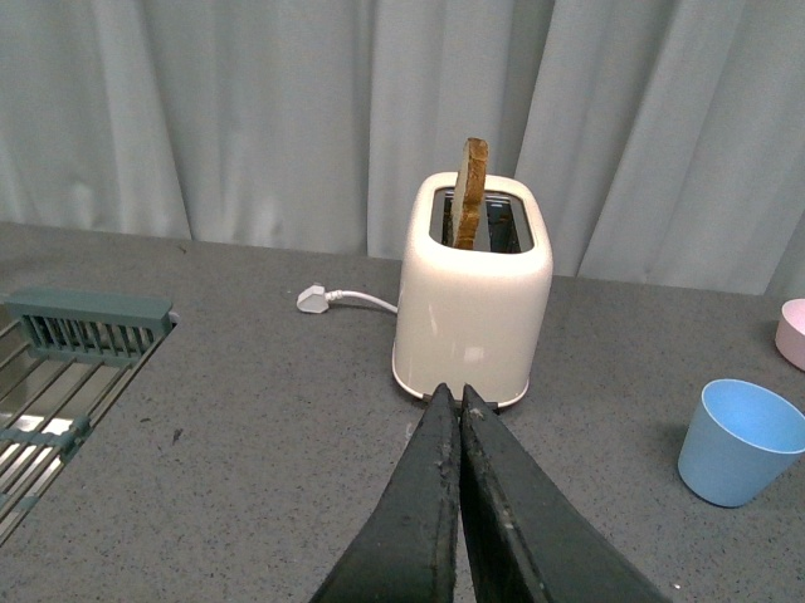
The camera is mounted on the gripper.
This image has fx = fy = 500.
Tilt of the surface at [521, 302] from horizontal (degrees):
87
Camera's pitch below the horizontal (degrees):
32
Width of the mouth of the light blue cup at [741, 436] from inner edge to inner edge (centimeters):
7.6
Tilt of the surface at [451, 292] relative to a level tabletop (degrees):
86
